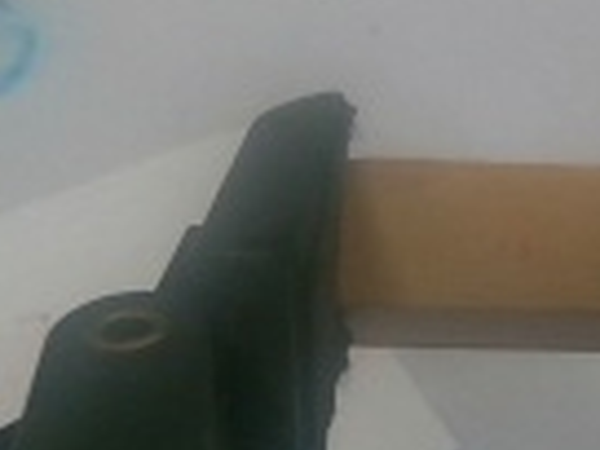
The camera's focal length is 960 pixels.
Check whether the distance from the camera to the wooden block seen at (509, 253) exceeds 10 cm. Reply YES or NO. NO
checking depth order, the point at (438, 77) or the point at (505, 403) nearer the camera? the point at (505, 403)
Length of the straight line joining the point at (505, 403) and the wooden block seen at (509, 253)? 13.6 cm
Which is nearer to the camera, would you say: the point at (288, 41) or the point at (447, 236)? the point at (447, 236)
